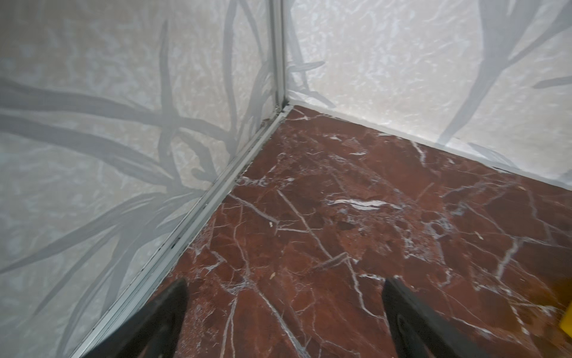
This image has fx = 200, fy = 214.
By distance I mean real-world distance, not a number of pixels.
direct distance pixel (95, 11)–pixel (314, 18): 342 millimetres
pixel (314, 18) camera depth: 390 millimetres
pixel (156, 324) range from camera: 73 millimetres
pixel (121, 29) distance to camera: 212 millimetres
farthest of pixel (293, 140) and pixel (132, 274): pixel (293, 140)
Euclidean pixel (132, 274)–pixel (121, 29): 328 millimetres
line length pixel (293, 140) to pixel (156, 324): 387 millimetres
